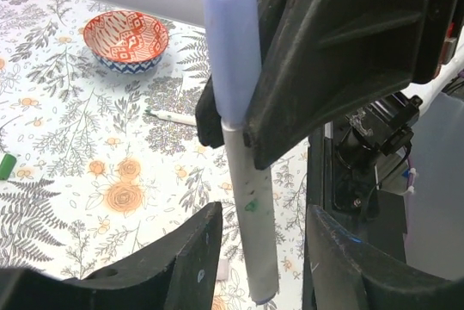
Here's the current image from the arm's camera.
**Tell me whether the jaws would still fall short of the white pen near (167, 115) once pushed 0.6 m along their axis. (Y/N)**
N

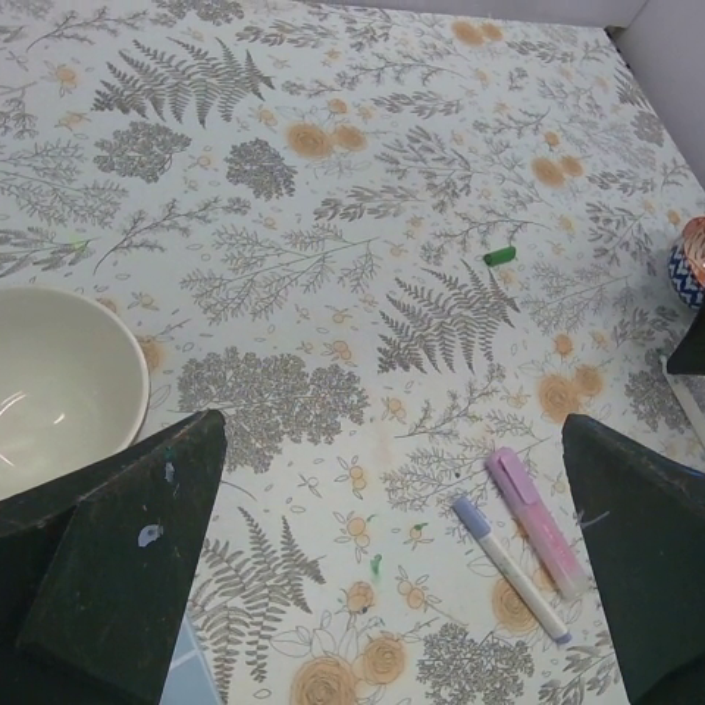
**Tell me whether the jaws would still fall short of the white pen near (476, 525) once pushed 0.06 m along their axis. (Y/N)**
Y

